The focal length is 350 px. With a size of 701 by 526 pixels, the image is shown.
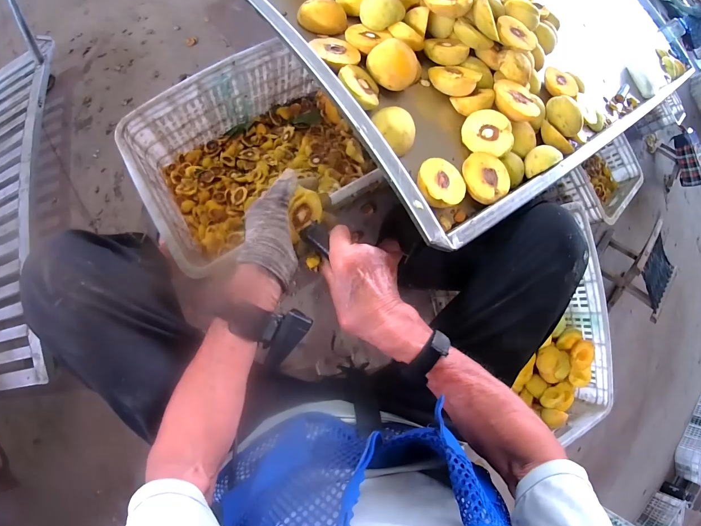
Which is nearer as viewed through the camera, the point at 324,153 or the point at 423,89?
the point at 423,89

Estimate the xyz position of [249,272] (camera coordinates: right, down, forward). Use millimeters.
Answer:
(-106, 9, 353)

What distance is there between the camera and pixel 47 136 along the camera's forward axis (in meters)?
0.701

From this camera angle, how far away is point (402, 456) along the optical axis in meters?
0.311

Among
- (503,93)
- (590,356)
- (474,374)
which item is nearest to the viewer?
(474,374)

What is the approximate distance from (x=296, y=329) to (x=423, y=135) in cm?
32.7

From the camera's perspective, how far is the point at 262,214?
37.2 cm

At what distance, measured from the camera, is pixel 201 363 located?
31.7 cm

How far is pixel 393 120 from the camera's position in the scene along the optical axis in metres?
0.414

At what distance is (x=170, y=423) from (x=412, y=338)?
265mm

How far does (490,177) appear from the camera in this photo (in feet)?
1.403

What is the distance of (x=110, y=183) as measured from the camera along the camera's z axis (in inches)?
28.86

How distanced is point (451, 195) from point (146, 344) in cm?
39.1

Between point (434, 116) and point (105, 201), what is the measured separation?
2.630 feet

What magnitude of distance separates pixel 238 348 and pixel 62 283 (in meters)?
0.200

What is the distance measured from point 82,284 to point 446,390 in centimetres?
39.3

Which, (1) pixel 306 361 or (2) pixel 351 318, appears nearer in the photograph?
(2) pixel 351 318

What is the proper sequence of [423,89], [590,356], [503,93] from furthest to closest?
[590,356], [423,89], [503,93]

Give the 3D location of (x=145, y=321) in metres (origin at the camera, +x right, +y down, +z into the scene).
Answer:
(-0.217, 0.059, 0.316)

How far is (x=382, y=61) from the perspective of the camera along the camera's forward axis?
1.330 ft

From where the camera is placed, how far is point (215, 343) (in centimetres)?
32.7

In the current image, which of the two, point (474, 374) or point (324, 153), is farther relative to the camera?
point (324, 153)

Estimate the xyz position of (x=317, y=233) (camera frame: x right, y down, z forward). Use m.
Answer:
(-0.039, -0.036, 0.418)
